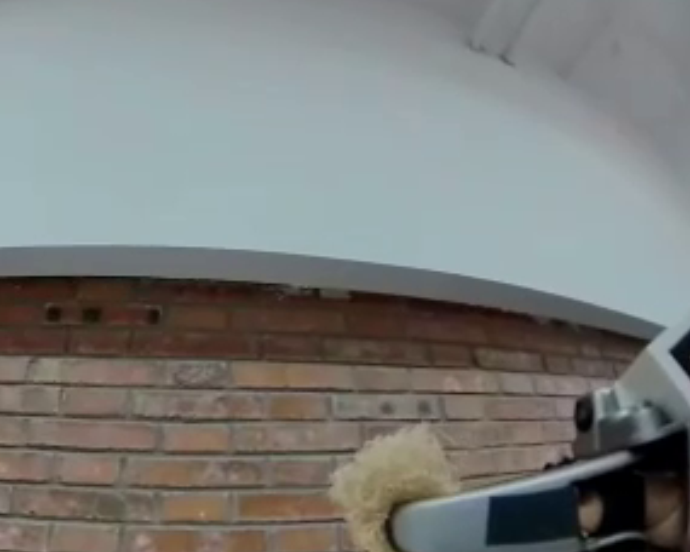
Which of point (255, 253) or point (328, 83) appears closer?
point (255, 253)

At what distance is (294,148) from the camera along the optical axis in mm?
804

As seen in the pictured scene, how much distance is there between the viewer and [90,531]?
0.372m

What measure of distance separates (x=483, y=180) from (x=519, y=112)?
0.677 m

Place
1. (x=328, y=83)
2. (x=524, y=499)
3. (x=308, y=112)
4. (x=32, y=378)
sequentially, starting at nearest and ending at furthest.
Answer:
(x=524, y=499) → (x=32, y=378) → (x=308, y=112) → (x=328, y=83)

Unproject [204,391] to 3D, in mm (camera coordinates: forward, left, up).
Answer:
(579, 239, -194)

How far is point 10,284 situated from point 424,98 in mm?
1229

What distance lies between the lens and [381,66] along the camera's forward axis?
4.019 ft

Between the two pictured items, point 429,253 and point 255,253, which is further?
point 429,253

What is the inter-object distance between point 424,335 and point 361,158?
41.2 centimetres

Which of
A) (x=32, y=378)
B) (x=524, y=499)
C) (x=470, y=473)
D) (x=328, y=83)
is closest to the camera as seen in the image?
(x=524, y=499)

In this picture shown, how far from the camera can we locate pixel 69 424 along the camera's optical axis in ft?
1.479

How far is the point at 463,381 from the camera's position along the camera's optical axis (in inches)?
31.90

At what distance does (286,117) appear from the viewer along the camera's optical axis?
86.8 cm

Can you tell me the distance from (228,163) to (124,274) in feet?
0.977

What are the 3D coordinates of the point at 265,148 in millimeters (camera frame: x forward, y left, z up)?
(773, 154, 270)

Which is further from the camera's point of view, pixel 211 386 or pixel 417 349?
pixel 417 349

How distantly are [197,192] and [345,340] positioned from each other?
0.401 m

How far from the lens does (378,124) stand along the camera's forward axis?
98.4cm

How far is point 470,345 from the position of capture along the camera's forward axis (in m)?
0.876

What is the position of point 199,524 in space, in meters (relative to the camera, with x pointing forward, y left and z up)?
(0.451, 0.212, -0.386)

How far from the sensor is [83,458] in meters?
0.431

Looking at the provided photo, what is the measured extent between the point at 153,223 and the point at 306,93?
0.587 metres
